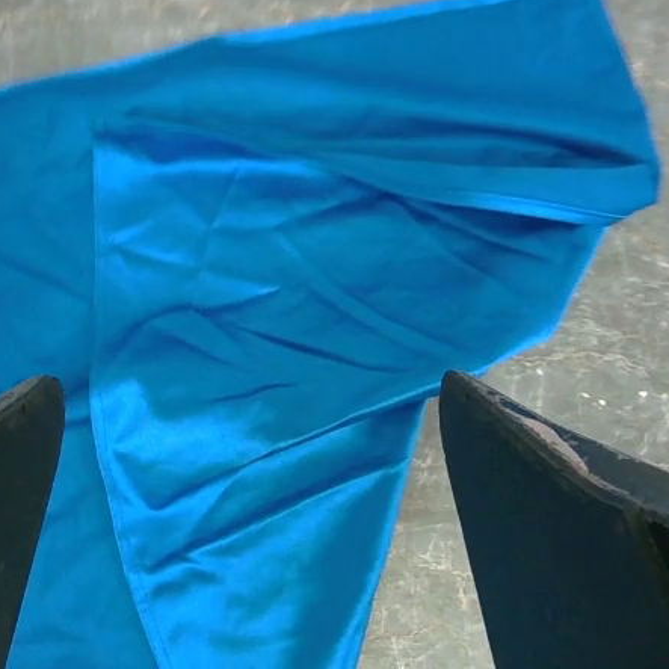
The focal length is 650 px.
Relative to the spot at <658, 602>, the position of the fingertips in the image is higher.
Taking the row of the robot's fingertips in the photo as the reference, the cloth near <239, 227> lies above it.
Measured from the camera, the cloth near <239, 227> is 35 centimetres away.
